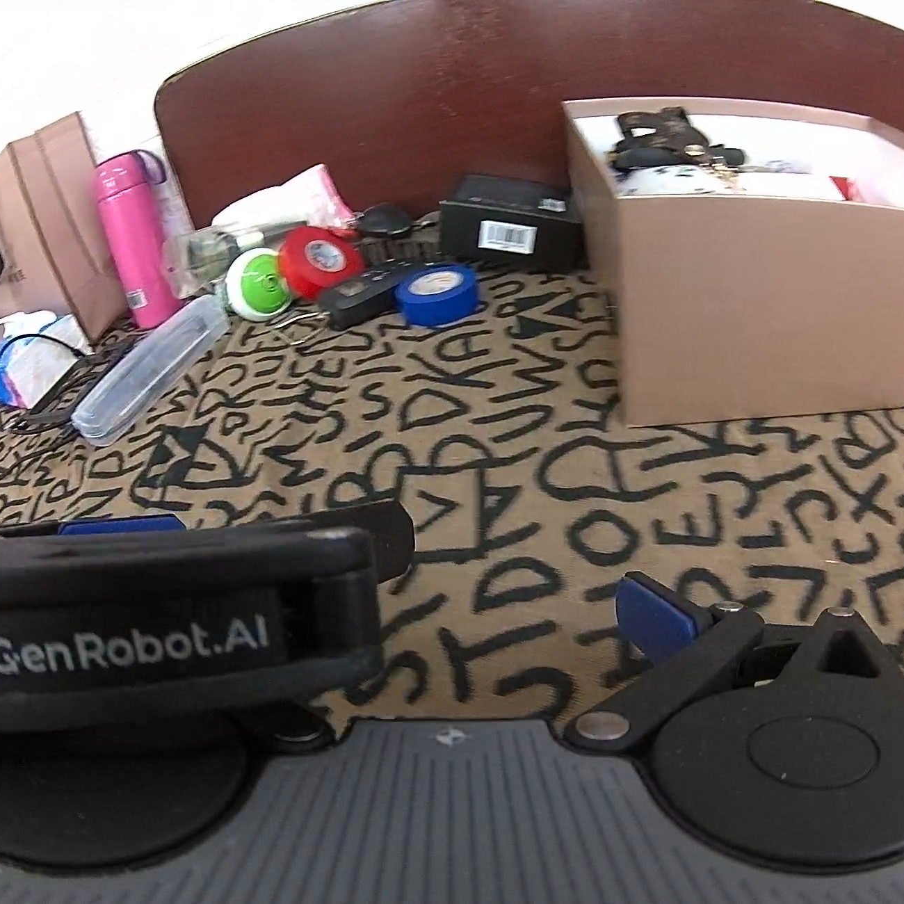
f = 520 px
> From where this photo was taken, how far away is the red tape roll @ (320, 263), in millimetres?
Roughly 404 millimetres
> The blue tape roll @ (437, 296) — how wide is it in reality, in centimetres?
Roughly 5.8 centimetres
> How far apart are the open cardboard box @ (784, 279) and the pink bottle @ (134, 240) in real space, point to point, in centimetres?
Roughly 56.1 centimetres
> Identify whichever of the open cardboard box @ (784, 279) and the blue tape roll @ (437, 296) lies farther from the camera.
The blue tape roll
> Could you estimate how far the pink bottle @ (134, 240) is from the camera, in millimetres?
Roughly 441 millimetres
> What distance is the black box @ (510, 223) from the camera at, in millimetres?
Roughly 346 millimetres
